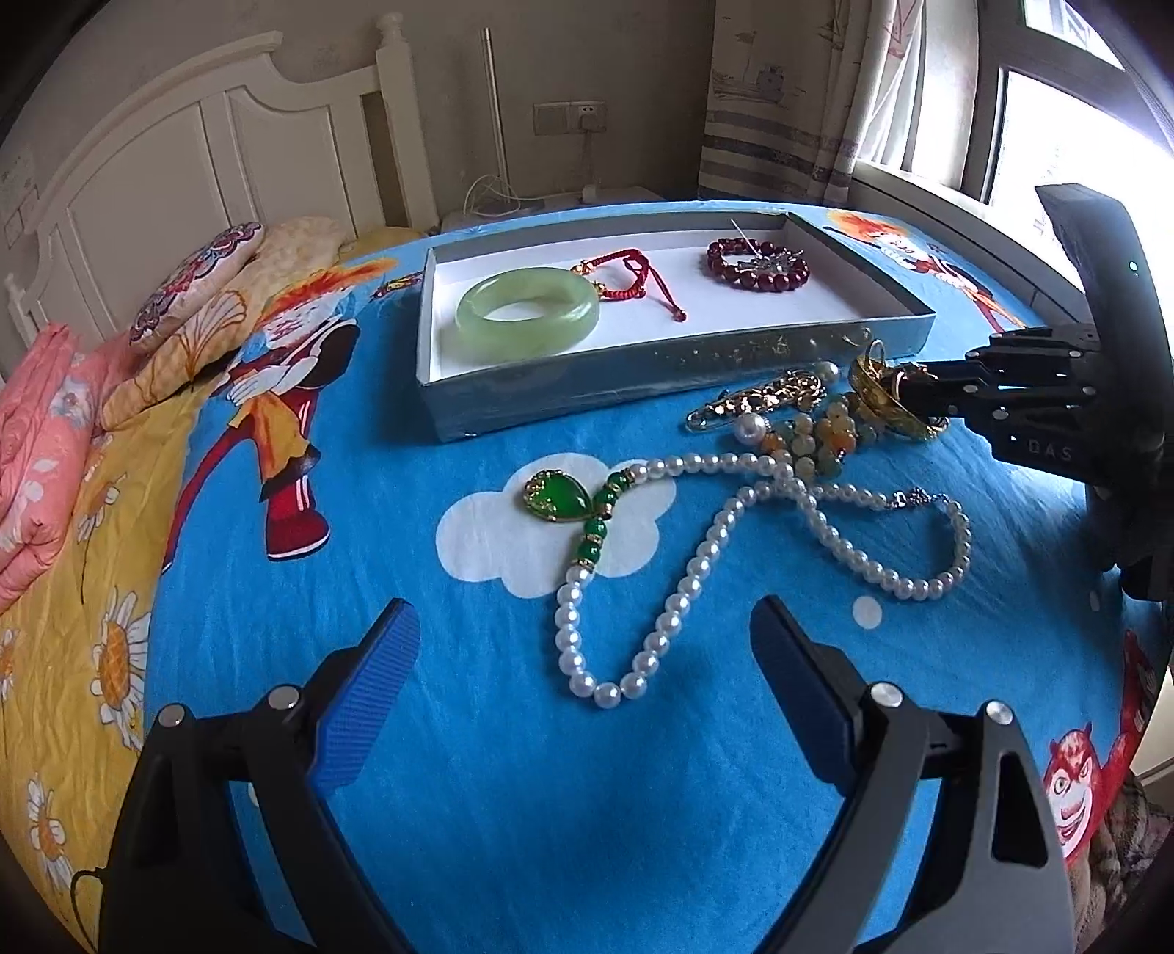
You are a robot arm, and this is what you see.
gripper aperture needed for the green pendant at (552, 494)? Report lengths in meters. approximately 0.025 m
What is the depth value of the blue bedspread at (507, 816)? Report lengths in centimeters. approximately 9.9 cm
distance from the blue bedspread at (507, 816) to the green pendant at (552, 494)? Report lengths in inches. approximately 4.3 in
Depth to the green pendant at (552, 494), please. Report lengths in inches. approximately 6.5 in
